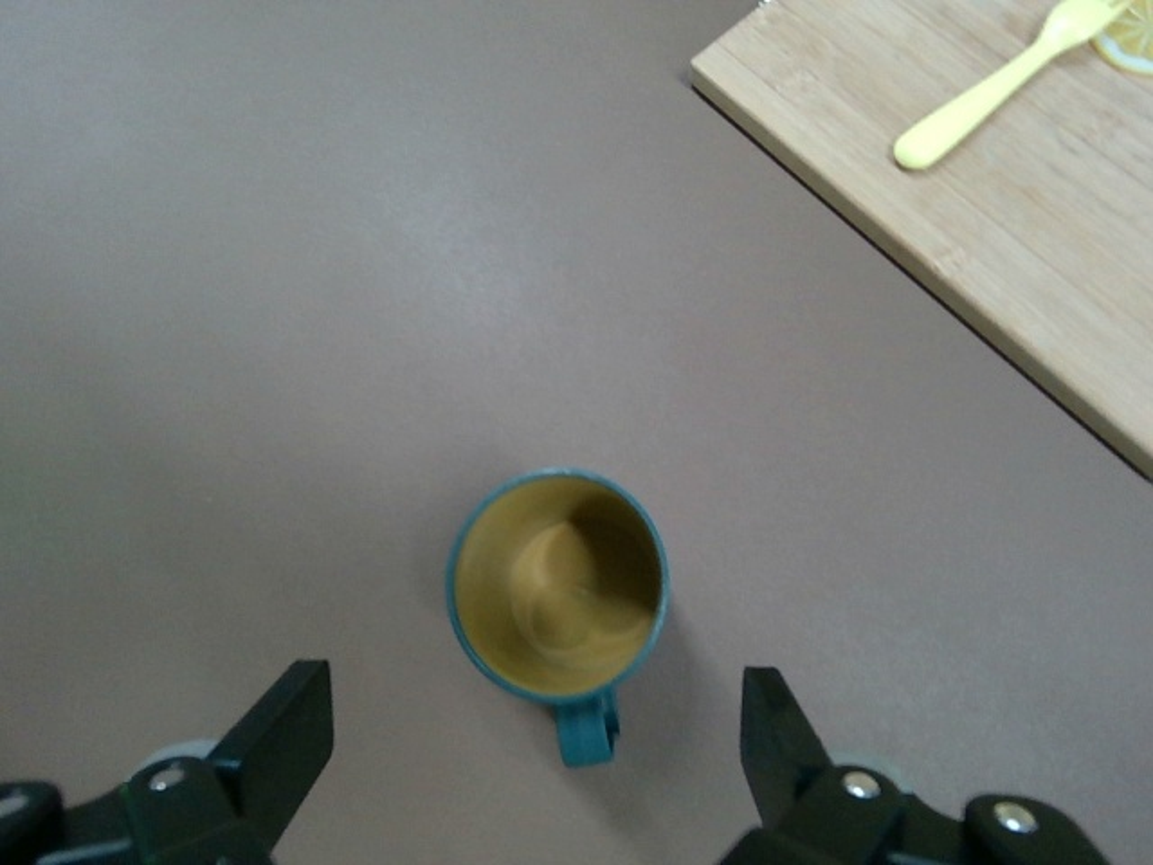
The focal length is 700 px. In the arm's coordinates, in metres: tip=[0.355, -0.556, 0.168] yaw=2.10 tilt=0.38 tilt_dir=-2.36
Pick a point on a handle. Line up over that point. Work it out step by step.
Handle: at (586, 725)
Going straight down, the gripper lands at: (576, 683)
Offset right in the image ≈ 0.002 m
Offset up in the image ≈ -0.015 m
Image right, in the arm's axes = (cos(yaw), sin(yaw)) = (cos(2.10), sin(2.10)) = (-0.505, 0.863)
Image up, in the arm's axes = (-sin(yaw), cos(yaw)) = (-0.863, -0.505)
Move = offset right × image right + offset up × image up = 0.002 × (-0.505, 0.863) + (-0.015) × (-0.863, -0.505) = (0.012, 0.009) m
Target = tip + move = (0.355, -0.556) + (0.012, 0.009) = (0.367, -0.547) m
Distance to move = √(0.012² + 0.009²) = 0.015 m
Lined up before the move (within 0.02 m)? 0.015 < 0.02, so yes
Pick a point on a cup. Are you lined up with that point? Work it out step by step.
Cup: at (559, 568)
Going straight down, the gripper lands at: (576, 683)
Offset right in the image ≈ -0.018 m
Offset up in the image ≈ 0.048 m
Image right, in the arm's axes = (cos(yaw), sin(yaw)) = (cos(2.10), sin(2.10)) = (-0.505, 0.863)
Image up, in the arm's axes = (-sin(yaw), cos(yaw)) = (-0.863, -0.505)
Move = offset right × image right + offset up × image up = -0.018 × (-0.505, 0.863) + 0.048 × (-0.863, -0.505) = (-0.032, -0.040) m
Target = tip + move = (0.355, -0.556) + (-0.032, -0.040) = (0.323, -0.596) m
Distance to move = √((-0.032)² + (-0.040)²) = 0.051 m
Lined up (within 0.02 m)? 0.051 ≥ 0.02, so no
